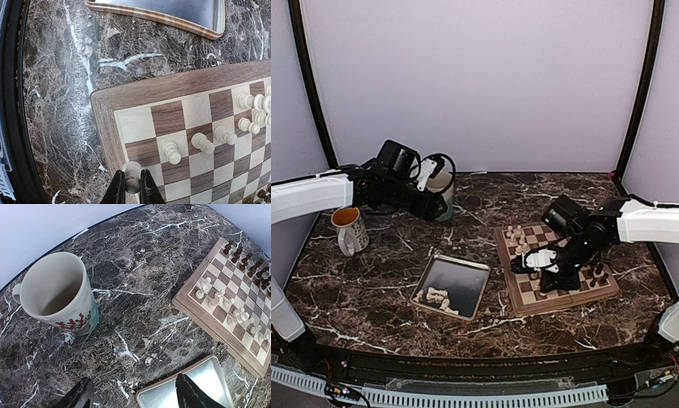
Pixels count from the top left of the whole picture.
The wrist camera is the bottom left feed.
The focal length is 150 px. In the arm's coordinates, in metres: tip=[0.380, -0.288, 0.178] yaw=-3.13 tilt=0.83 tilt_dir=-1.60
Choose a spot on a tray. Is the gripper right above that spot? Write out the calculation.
Tray: pixel (209, 374)
Going straight down, the gripper lands at: (131, 373)
Offset right in the image ≈ 0.154 m
Offset up in the image ≈ -0.016 m
Image right, in the arm's axes = (cos(yaw), sin(yaw)) = (cos(-3.13), sin(-3.13)) = (-1.000, -0.012)
Image up, in the arm's axes = (-sin(yaw), cos(yaw)) = (0.012, -1.000)
Move = offset right × image right + offset up × image up = 0.154 × (-1.000, -0.012) + (-0.016) × (0.012, -1.000) = (-0.154, 0.014) m
Goal = tip + move = (0.380, -0.288) + (-0.154, 0.014) = (0.226, -0.274) m
Distance to move = √((-0.154)² + 0.014²) = 0.155 m
Lined up (within 0.02 m)? 0.155 ≥ 0.02, so no
